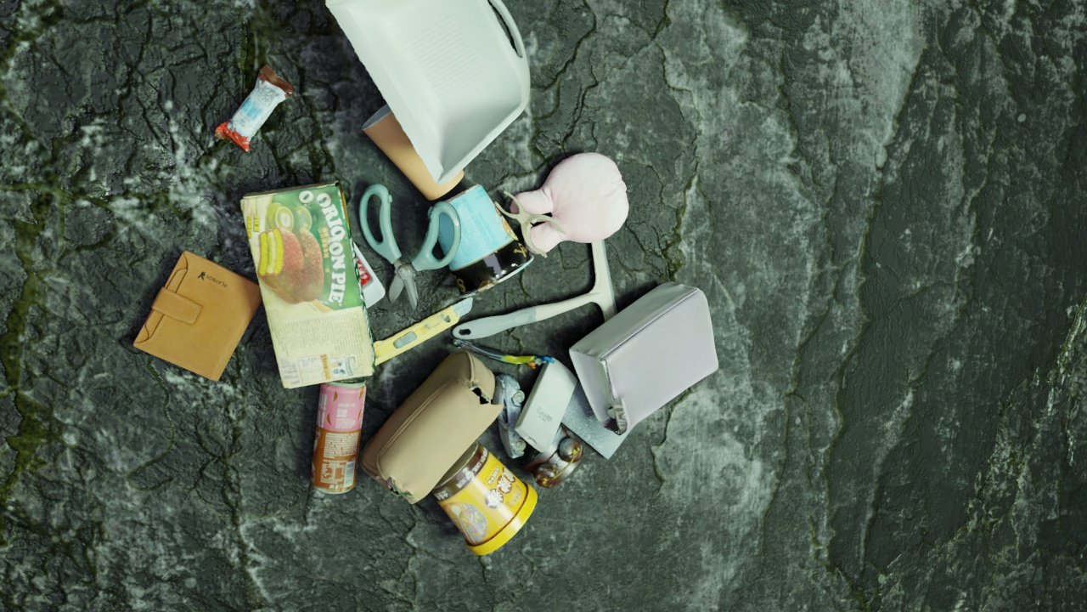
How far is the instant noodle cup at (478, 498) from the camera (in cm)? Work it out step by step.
Opposite edges: (448, 469), (518, 531)
Real size parallel to the image plane ≈ 12.7 cm
Size in pixels = √((518 − 448)² + (531 − 469)²) = 94 px
Focal length ≈ 780 px
Distance = focal length × real size / size in pixels = 780 × 12.7 / 94 = 105.4 cm
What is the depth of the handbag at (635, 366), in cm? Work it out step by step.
Opposite edges: (586, 397), (709, 312)
Real size parallel to the image plane ≈ 21.2 cm
Size in pixels = √((709 − 586)² + (397 − 312)²) = 150 px
Distance = focal length × real size / size in pixels = 780 × 21.2 / 150 = 110.2 cm
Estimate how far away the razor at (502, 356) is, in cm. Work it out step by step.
Opposite edges: (452, 342), (555, 362)
Real size parallel to the image plane ≈ 14.3 cm
Size in pixels = √((555 − 452)² + (362 − 342)²) = 105 px
Distance = focal length × real size / size in pixels = 780 × 14.3 / 105 = 106.2 cm
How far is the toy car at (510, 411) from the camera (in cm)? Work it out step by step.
Opposite edges: (509, 375), (511, 458)
Real size parallel to the image plane ≈ 11.6 cm
Size in pixels = √((511 − 509)² + (458 − 375)²) = 83 px
Distance = focal length × real size / size in pixels = 780 × 11.6 / 83 = 109.0 cm
